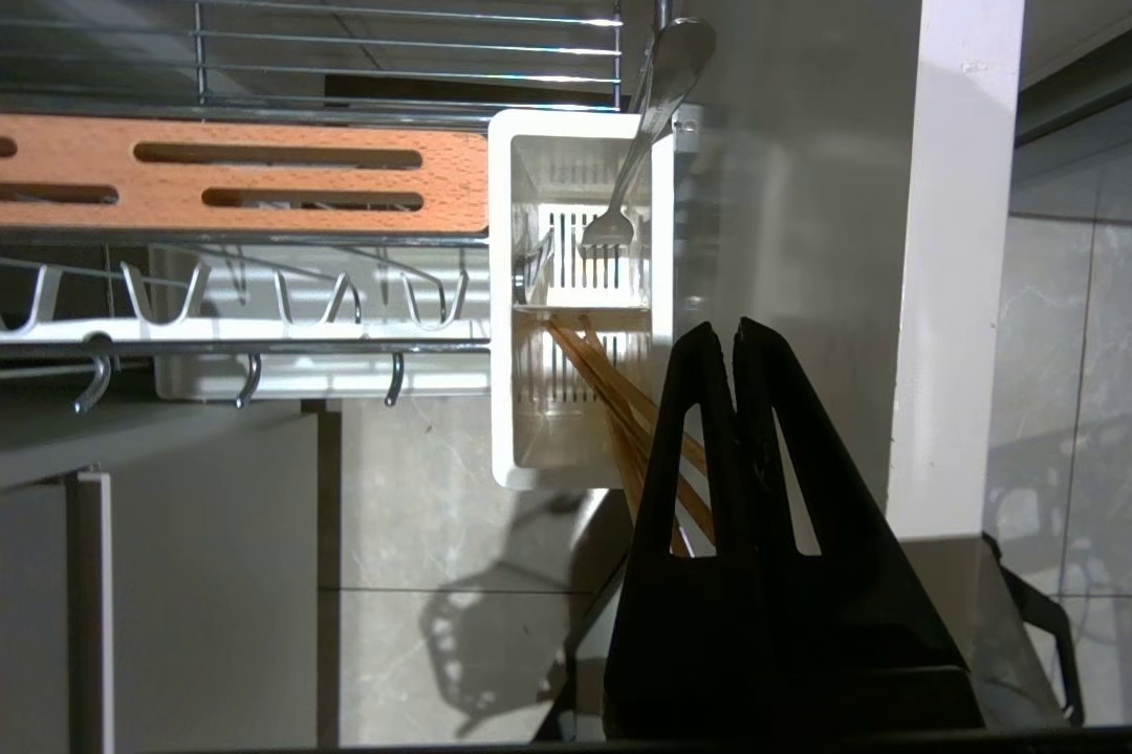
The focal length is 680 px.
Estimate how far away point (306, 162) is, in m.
0.30
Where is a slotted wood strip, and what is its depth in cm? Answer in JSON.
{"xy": [113, 174], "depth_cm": 28.4}
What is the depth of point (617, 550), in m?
0.88
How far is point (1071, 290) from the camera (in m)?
0.92
